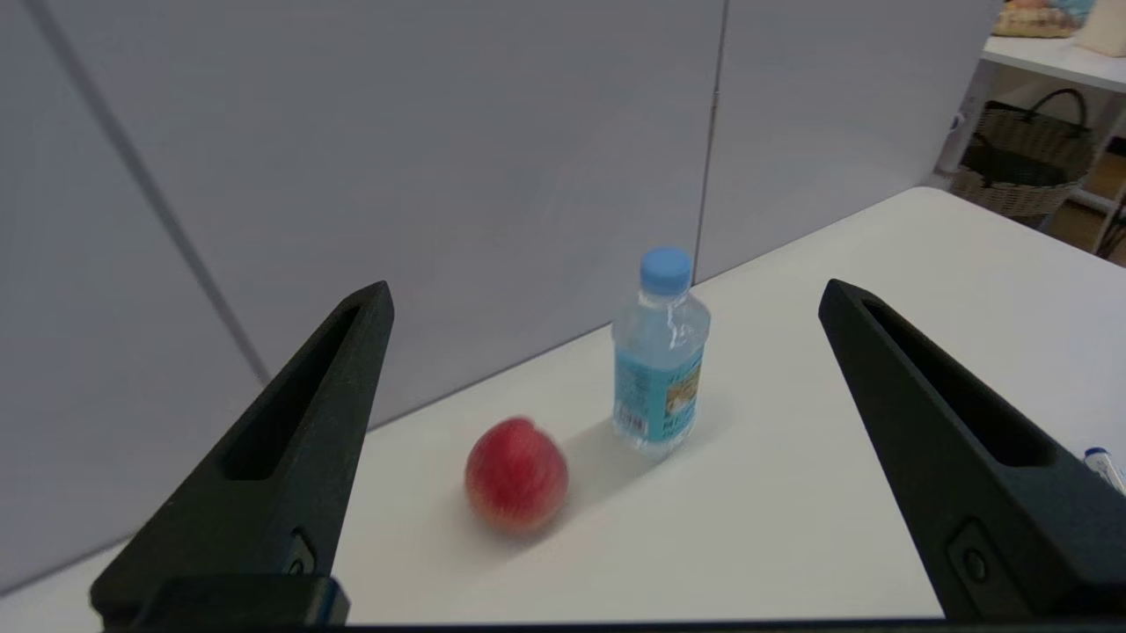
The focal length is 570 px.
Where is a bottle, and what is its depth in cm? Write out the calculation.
Pixel: (658, 331)
Endpoints: (615, 345), (701, 358)
Apparent size = √((701 − 615)² + (358 − 345)²) = 87 px
Real size ≈ 6.0 cm
Distance = focal length × real size ÷ apparent size = 570 × 6.0 ÷ 87 = 39.3 cm
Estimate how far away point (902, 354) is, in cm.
9.6
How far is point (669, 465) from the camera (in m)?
0.456
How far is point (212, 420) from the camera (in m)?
0.410
